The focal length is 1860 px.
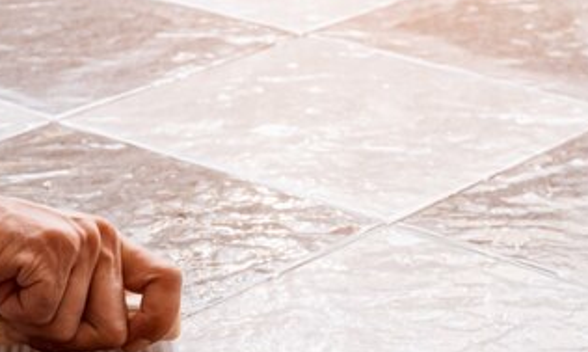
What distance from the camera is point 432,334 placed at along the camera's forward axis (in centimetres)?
150

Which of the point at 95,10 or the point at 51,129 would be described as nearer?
the point at 51,129

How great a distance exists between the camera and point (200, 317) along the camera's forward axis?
152cm

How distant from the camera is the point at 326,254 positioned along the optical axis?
5.42ft

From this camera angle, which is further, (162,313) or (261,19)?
(261,19)

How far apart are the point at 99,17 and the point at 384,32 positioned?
14.0 inches

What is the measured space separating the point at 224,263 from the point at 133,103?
1.45 ft

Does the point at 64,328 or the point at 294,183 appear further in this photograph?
the point at 294,183

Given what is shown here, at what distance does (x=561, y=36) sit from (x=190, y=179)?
2.13 ft

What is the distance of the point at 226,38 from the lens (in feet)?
7.39

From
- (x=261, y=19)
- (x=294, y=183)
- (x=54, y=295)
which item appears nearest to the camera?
(x=54, y=295)

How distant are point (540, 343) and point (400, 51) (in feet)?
2.56

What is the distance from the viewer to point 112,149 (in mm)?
1890

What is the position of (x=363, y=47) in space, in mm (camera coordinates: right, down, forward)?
(83, -152, 2221)

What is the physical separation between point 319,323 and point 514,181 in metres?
0.38

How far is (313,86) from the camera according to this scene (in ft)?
6.86

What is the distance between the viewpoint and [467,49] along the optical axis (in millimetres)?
2227

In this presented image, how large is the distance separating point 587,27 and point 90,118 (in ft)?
2.22

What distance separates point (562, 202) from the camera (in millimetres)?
1772

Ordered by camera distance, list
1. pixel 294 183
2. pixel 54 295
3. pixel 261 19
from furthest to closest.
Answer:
pixel 261 19, pixel 294 183, pixel 54 295

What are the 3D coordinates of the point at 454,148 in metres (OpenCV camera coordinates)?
(0.16, -0.03, 1.91)

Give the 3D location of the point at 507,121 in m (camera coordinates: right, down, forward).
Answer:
(0.23, -0.06, 1.99)

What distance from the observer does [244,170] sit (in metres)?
1.85
